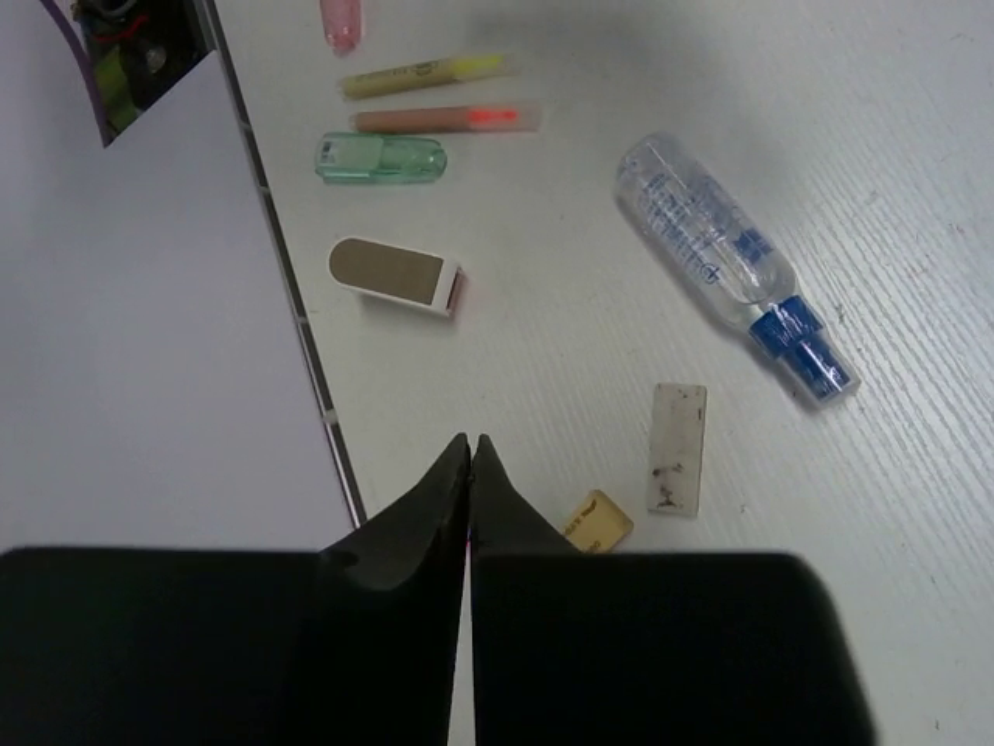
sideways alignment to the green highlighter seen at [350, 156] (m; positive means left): 0.079
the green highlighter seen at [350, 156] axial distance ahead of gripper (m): 0.236
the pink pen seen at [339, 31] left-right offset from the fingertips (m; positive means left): 0.092
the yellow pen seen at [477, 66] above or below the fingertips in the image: above
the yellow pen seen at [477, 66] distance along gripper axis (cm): 25.4
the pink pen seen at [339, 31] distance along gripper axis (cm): 31.5
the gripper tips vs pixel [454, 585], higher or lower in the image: higher
